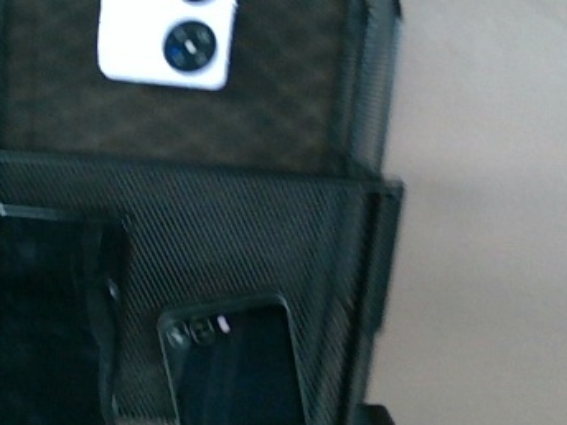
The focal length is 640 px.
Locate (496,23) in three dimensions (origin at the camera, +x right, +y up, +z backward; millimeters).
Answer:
(153, 137, -473)

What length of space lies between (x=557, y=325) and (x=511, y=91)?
0.646 feet

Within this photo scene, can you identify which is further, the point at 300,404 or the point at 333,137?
the point at 333,137

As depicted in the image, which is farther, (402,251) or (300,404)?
(402,251)

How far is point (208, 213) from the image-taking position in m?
0.47

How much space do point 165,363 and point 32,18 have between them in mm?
251

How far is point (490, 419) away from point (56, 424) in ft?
1.21

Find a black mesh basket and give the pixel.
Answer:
(374, 61)

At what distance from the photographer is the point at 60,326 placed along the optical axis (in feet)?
1.10

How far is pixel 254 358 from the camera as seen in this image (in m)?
0.35

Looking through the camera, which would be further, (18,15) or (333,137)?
(333,137)

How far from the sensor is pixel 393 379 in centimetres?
53.5

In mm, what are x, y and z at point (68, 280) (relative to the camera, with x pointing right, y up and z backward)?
(-115, -37, -332)

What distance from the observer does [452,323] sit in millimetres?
530

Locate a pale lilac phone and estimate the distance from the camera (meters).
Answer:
(172, 5), 0.356 meters

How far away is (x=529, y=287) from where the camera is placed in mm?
532

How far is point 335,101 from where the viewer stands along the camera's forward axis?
1.533 ft

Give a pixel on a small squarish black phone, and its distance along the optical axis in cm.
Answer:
(234, 369), 35.3 cm

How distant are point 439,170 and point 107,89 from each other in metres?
0.25

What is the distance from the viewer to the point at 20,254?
0.33m
